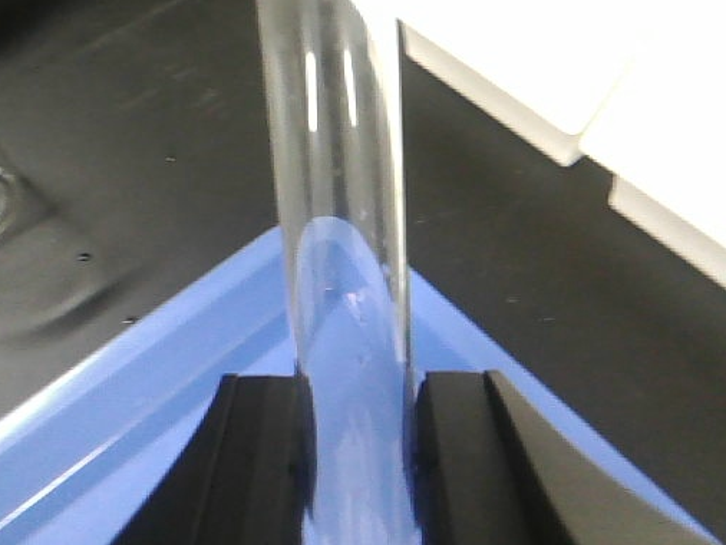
Not the pixel distance, the real one: how far is pixel (297, 306) from pixel (263, 0)? Answer in a sentence.

distance from pixel (297, 306) to pixel (263, 0) is roughly 1.8 inches

Which of these two is further from the camera: pixel (263, 0), pixel (557, 212)? Answer in a sentence.

Of pixel (263, 0) and pixel (557, 212), the one with the larger depth is pixel (557, 212).

Compute the depth of pixel (373, 343) in camera coordinates. Answer in a sentence.

Pixel (373, 343) is at a depth of 4.4 inches.

How far into the scene is pixel (250, 323), counting from the camera? Answer in a sentence.

The z-distance from the camera to pixel (250, 323) is 13.6 inches.

